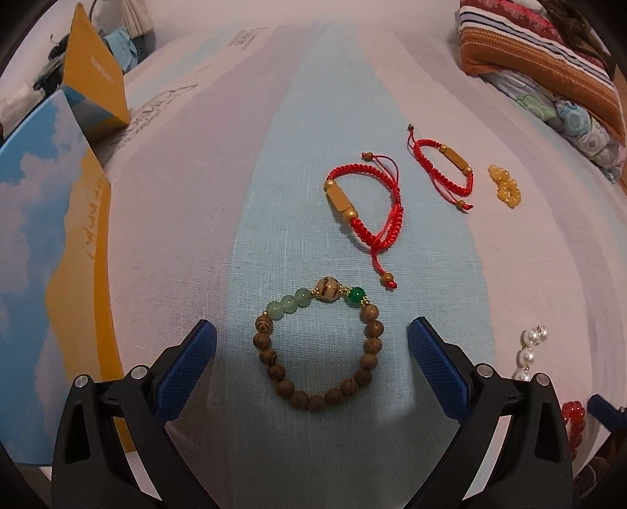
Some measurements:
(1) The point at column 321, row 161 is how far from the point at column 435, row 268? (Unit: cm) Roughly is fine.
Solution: 11
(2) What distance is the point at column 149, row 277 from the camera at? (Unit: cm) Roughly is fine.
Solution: 12
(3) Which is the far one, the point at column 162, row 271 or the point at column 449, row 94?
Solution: point at column 449, row 94
